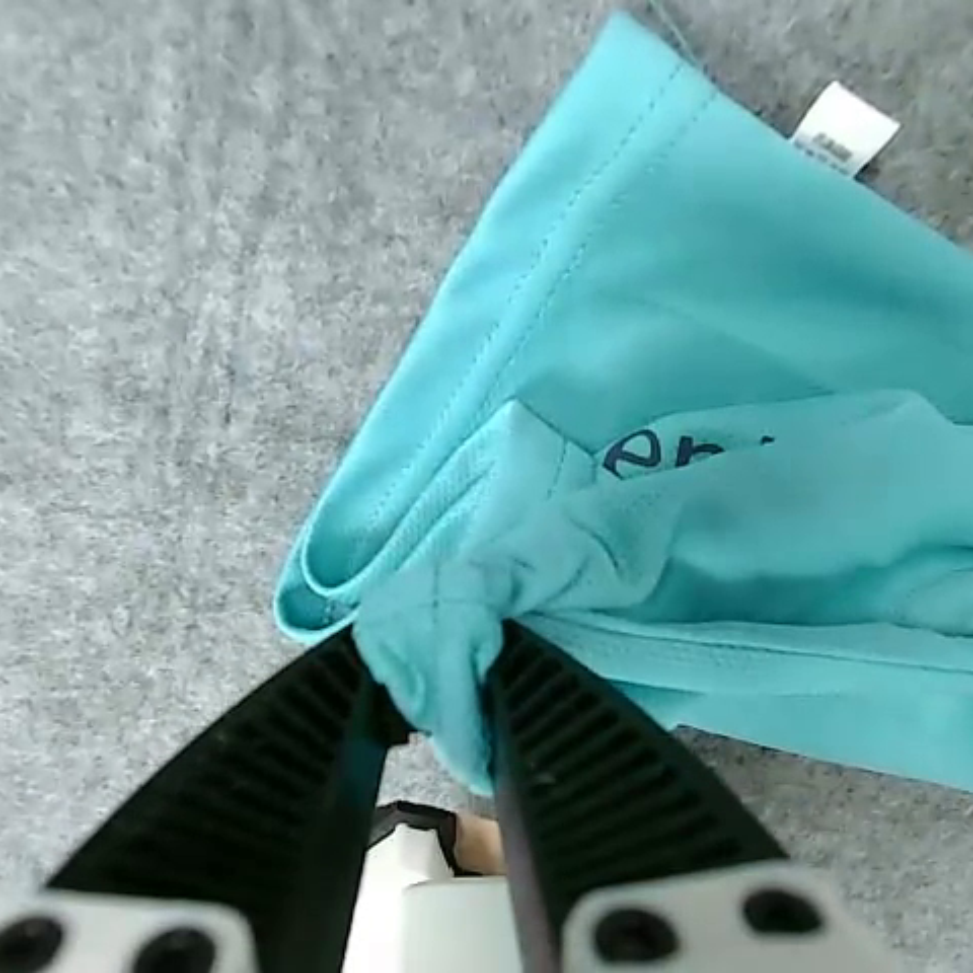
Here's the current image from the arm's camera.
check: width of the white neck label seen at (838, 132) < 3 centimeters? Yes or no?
yes

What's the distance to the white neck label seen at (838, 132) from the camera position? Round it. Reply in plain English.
The distance between the lens and the white neck label seen at (838, 132) is 14 centimeters.

